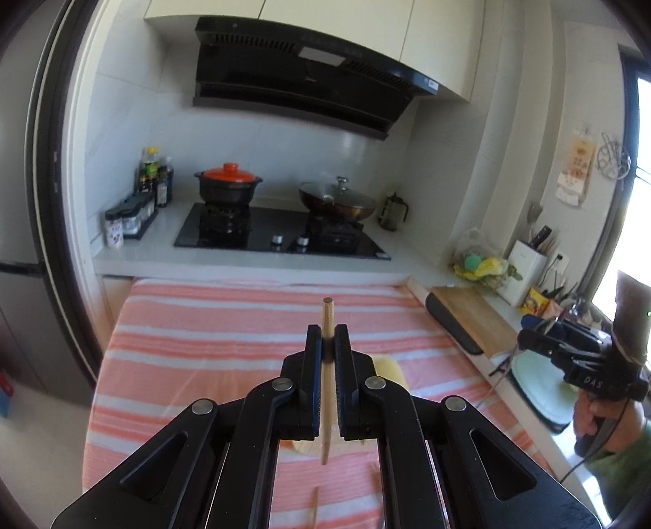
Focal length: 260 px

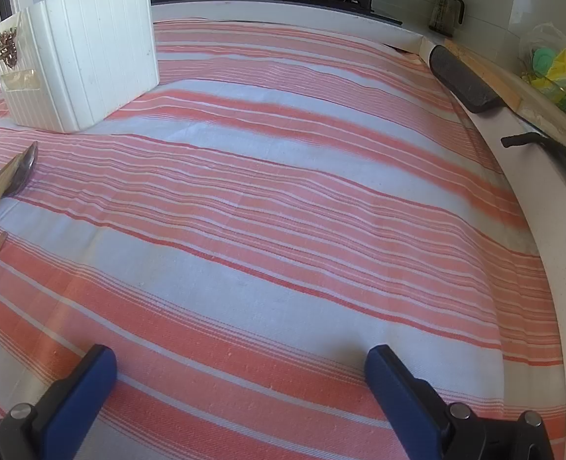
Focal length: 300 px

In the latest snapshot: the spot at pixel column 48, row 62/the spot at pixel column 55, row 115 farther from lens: The spot at pixel column 55, row 115
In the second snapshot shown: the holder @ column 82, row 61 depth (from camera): 171 millimeters
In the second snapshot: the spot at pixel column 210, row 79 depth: 271 millimeters
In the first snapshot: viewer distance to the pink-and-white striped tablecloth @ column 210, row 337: 494 millimeters
